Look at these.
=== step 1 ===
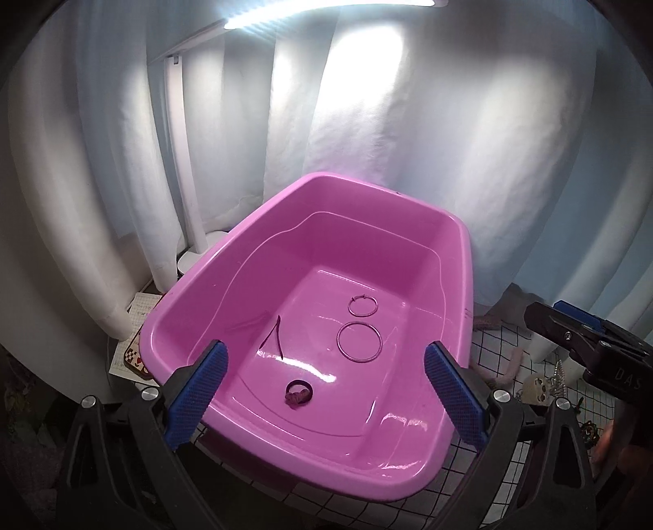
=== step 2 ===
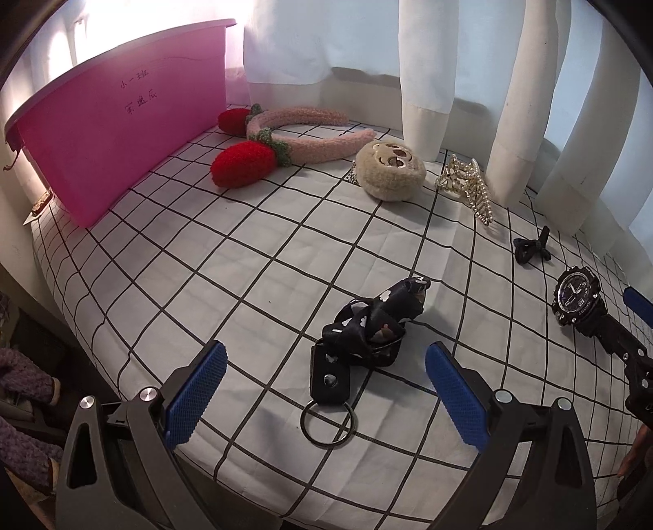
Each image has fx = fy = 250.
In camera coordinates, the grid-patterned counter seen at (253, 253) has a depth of 7.2 inches.
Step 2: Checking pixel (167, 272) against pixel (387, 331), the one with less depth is pixel (387, 331).
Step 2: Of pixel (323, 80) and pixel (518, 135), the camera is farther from pixel (323, 80).
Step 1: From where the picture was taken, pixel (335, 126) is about 12.3 inches away.
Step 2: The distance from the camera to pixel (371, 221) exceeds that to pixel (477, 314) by 1.8 inches.
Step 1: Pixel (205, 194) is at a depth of 16.1 inches.
